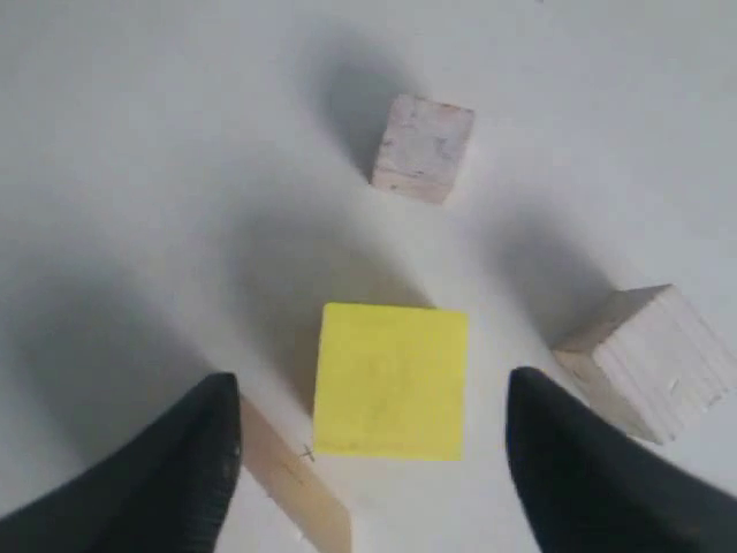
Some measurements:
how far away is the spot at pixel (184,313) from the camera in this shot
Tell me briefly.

The spot at pixel (184,313) lies at roughly 291 mm from the camera.

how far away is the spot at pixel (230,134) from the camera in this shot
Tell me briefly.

The spot at pixel (230,134) lies at roughly 305 mm from the camera.

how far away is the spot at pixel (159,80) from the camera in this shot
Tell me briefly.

The spot at pixel (159,80) lies at roughly 309 mm from the camera.

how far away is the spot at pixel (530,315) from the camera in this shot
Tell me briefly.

The spot at pixel (530,315) lies at roughly 296 mm from the camera.

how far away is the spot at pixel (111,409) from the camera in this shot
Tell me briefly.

The spot at pixel (111,409) lies at roughly 283 mm from the camera.

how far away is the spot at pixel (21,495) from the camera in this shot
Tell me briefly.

The spot at pixel (21,495) lies at roughly 276 mm from the camera.

